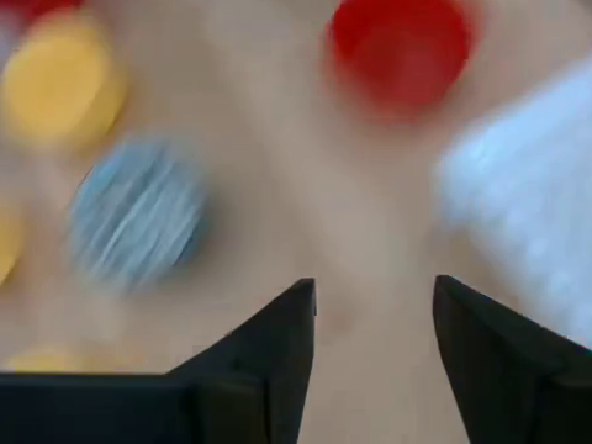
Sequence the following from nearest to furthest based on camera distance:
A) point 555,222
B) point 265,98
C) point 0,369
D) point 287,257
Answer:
point 555,222 → point 287,257 → point 265,98 → point 0,369

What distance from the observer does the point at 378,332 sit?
308 mm

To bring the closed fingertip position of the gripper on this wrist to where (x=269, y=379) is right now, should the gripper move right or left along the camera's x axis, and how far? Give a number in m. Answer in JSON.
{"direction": "left", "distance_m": 0.024}

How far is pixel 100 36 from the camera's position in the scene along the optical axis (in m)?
0.452

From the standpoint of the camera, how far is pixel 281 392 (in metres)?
0.068

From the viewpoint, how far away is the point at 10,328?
16.76 inches

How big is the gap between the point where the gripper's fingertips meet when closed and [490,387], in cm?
4.1

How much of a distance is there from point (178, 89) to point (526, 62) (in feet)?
1.046

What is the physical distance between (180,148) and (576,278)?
0.355 metres

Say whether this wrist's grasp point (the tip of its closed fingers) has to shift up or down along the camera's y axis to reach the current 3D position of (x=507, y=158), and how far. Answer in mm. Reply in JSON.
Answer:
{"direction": "up", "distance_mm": 69}

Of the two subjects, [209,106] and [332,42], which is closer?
[332,42]

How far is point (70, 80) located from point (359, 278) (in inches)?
13.10

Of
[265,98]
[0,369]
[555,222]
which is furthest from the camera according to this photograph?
[0,369]

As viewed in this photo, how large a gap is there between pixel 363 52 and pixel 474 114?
0.112 metres

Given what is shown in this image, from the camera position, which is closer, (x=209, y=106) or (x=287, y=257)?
(x=287, y=257)

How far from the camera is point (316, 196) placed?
0.344 meters

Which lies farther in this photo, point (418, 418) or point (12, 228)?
point (12, 228)

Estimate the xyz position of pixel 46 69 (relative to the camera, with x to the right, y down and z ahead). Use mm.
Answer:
(-244, -149, 413)

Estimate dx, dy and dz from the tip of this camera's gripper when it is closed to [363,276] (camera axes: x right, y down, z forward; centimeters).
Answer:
(3.4, 2.5, 21.2)

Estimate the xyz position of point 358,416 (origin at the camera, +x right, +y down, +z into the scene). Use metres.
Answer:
(0.048, 0.150, 0.303)

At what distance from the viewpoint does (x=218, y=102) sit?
391 mm

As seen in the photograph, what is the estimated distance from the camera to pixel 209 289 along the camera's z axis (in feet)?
1.186

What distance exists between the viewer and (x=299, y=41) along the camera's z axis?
375 millimetres

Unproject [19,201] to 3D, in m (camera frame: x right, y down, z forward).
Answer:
(-0.294, -0.022, 0.452)

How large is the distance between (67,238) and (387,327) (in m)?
0.329

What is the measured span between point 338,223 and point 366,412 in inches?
5.88

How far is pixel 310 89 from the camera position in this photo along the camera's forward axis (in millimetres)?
363
